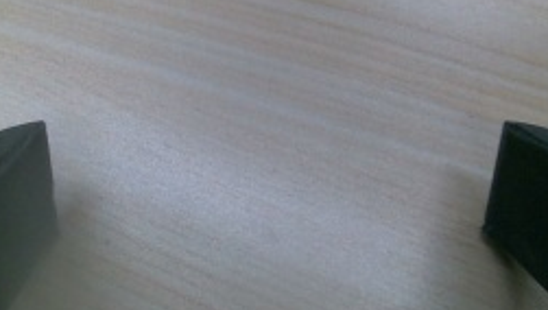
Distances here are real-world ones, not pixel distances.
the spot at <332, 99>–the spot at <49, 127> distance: 68 mm
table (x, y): <291, 25>
